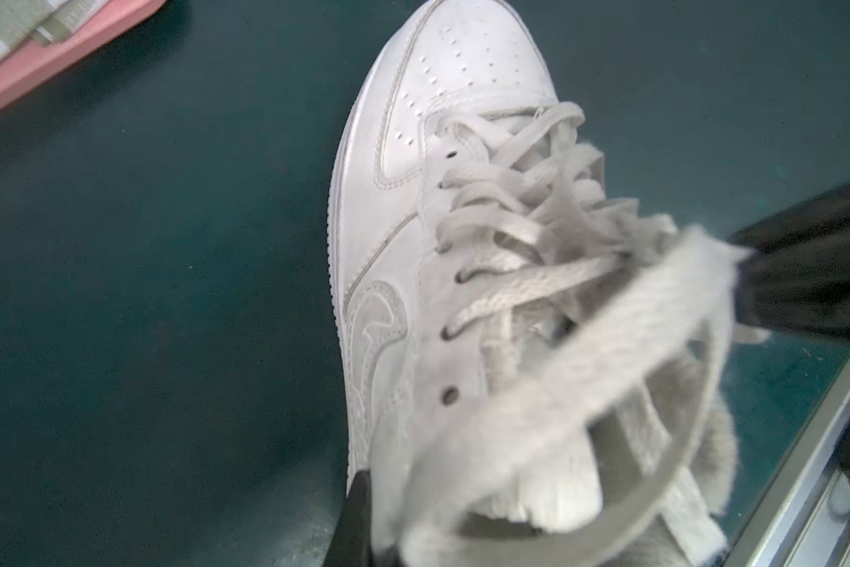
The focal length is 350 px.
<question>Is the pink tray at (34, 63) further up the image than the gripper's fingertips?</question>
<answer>Yes</answer>
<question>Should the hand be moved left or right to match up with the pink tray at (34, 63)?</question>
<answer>Left</answer>
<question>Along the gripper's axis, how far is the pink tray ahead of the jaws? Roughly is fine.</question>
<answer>Approx. 10 centimeters</answer>
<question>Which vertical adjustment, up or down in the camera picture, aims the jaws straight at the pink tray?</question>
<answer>Up</answer>
